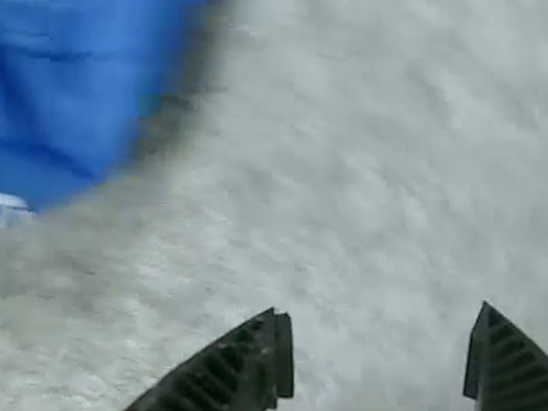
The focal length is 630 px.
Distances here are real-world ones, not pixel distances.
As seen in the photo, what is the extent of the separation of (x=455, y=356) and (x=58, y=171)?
6.60 inches

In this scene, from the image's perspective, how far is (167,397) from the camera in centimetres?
10.5

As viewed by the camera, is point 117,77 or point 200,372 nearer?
point 200,372

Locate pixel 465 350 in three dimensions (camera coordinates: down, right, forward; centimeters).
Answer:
(5.9, 7.8, 24.9)

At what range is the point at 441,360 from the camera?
0.251 m

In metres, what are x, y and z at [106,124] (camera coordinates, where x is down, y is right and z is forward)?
(-0.028, -0.057, 0.225)

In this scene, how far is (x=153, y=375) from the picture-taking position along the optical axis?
25.7cm

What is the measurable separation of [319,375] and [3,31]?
0.169 m

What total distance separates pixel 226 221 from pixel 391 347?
0.084 metres

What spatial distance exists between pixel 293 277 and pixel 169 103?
0.078 metres

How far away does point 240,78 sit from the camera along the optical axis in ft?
0.726

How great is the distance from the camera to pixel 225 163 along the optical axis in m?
0.230

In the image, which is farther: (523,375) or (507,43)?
(507,43)

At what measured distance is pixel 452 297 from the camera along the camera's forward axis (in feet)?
0.796

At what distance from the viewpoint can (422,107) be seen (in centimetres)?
22.2

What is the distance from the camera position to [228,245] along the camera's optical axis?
239mm

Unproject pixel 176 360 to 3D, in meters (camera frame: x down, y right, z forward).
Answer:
(0.062, -0.039, 0.255)

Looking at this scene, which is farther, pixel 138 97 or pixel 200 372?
pixel 138 97

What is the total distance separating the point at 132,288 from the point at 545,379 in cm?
17.6

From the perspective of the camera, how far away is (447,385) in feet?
0.834

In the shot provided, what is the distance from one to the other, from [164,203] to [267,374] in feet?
0.410
